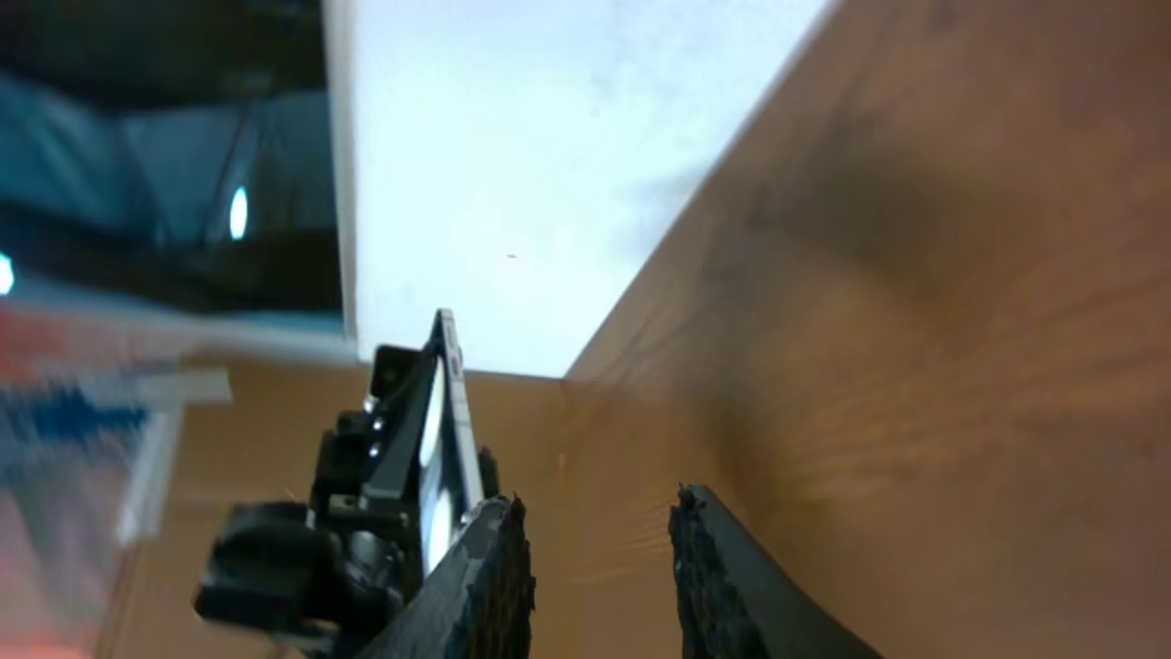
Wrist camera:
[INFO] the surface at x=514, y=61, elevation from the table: 22.0 cm.
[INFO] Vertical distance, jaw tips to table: 25.6 cm.
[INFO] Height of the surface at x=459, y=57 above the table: 26.4 cm.
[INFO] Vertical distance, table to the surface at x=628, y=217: 5.5 cm.
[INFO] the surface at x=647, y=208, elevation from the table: 4.0 cm.
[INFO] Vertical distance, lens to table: 28.7 cm.
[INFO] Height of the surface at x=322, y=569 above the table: 31.6 cm.
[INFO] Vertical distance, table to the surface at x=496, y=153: 21.5 cm.
